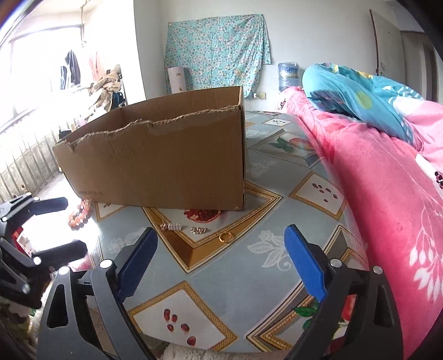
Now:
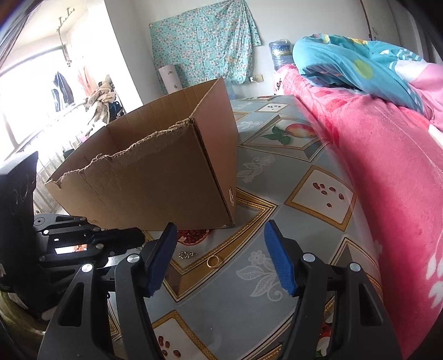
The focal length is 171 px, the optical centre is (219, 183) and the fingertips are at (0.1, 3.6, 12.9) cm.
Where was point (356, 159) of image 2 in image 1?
[347, 171]
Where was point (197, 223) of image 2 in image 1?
[213, 202]
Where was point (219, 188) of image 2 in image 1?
[243, 173]
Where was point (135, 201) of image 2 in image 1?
[160, 171]
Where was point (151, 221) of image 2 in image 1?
[166, 198]
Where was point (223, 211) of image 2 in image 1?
[240, 195]
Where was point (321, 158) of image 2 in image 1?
[319, 167]
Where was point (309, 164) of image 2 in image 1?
[309, 169]
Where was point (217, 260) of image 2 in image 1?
[229, 236]
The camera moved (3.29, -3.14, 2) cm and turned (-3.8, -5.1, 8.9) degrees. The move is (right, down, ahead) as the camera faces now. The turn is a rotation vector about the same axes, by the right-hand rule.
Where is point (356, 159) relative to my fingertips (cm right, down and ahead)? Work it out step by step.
Same point in image 1: (347, 171)
Lens distortion: too large to triangulate
Estimated depth ≈ 17.4 cm
Right of the camera ≈ 18.4 cm
Down from the camera ≈ -3.2 cm
Offset = (right, down, depth) - fingertips = (18.4, -3.2, 17.4) - (0.1, 3.6, 12.9) = (18.3, -6.8, 4.5) cm
Would the fingertips close on that exact spot? no
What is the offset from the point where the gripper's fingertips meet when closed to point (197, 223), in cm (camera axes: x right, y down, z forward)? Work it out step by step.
Same point in image 1: (213, 202)
Lens distortion: small
Without the rotation = (213, 202) rotated by (3.8, 5.1, -8.9) degrees = (230, 190)
Parallax in x = 230 - 197 = 33 px
Pixels from centre = 230 - 219 = 11 px
Depth = (focal length * move right - pixels from centre * move ahead) / parallax = (171 * 3.29 - 11 * 2) / 33 = (562.59 - 22) / 33 = 540.59 / 33 = 16.4 cm
Right of the camera ≈ -2.2 cm
Down from the camera ≈ 4.0 cm
Offset = (right, down, depth) - fingertips = (-2.2, 4.0, 16.4) - (0.1, 3.6, 12.9) = (-2.3, 0.4, 3.5) cm
Would the fingertips close on that exact spot? no
